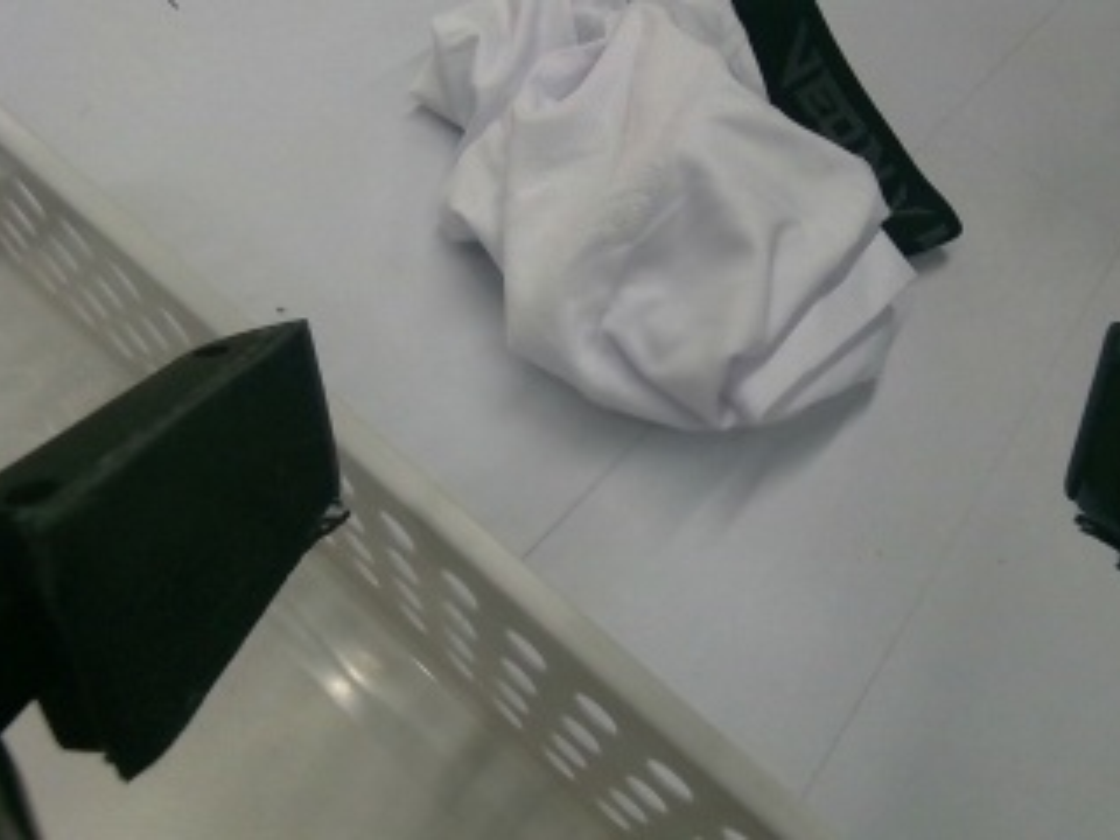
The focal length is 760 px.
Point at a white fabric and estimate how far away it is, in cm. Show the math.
Position in the image: (670, 218)
Opposite edges: (499, 262), (813, 134)
Size in the image = sqrt((813 - 499)**2 + (262 - 134)**2) = 339 px
Real size ~ 10.2 cm
Distance from the camera = focal length * real size / size in the image = 760 * 10.2 / 339 = 22.9 cm
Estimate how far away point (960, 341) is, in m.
0.273
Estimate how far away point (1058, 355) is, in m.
0.279
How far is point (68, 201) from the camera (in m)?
0.137
